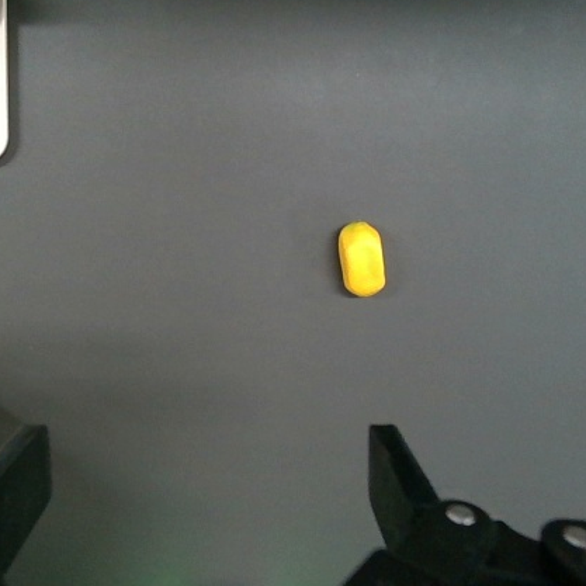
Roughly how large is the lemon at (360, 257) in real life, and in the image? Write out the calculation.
Real size ≈ 8.5 cm
Edge pixels: (356, 221), (366, 297)
Apparent size = √((366 − 356)² + (297 − 221)²) = 77 px
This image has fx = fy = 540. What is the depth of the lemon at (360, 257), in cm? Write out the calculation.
Distance from the camera = focal length × real size ÷ apparent size = 540 × 8.5 ÷ 77 = 59.6 cm
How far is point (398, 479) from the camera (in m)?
0.109
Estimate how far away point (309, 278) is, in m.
0.626
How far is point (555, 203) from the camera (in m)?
0.611
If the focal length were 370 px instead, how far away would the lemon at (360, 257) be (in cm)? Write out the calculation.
Distance from the camera = focal length × real size ÷ apparent size = 370 × 8.5 ÷ 77 = 40.8 cm
